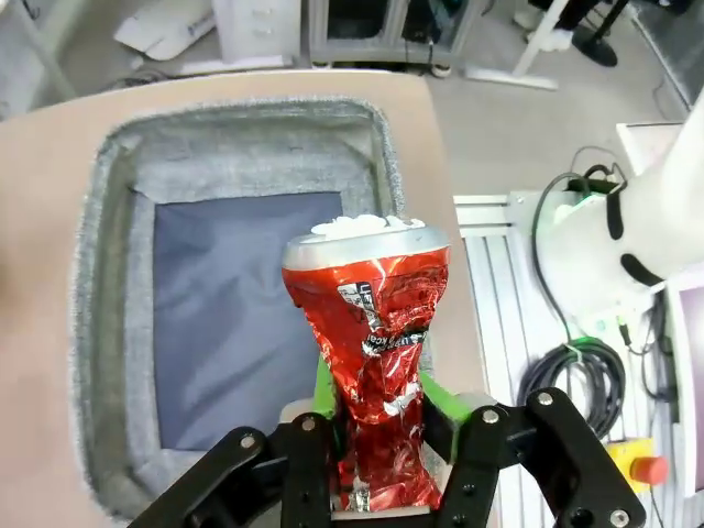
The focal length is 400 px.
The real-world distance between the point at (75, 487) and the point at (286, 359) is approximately 8.9 inches.
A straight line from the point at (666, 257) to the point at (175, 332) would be 17.4 inches long.
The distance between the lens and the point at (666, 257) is 11.8 inches.
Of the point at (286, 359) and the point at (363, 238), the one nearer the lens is the point at (363, 238).
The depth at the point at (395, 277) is 4.1 inches.
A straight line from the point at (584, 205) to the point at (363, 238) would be 17.2 inches long.
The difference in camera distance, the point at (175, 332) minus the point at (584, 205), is -5.6 inches.
